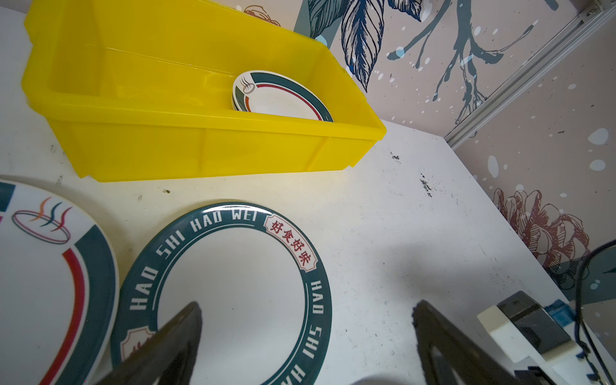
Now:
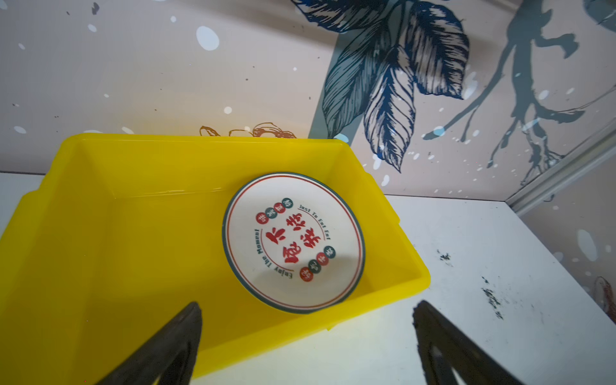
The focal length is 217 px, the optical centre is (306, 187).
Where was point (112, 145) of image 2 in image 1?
out of view
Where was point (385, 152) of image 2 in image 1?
[356, 66]
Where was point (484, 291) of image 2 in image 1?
[421, 181]
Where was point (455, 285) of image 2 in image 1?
[401, 173]
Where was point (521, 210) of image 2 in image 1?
[454, 146]
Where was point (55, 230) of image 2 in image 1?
[76, 20]
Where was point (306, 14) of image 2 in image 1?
out of view
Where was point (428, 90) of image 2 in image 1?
[395, 5]
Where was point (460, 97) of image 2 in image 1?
[418, 18]
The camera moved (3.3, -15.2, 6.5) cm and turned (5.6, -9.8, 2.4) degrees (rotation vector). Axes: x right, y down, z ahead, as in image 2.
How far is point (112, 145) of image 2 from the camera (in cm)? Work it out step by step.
Same point in image 1: out of view, so can't triangulate
Depth ≈ 24.9 cm
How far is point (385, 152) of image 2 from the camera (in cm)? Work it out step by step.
Same point in image 1: (356, 66)
Lens distortion: small, but non-square pixels can throw off triangulation
Depth ≈ 42.6 cm
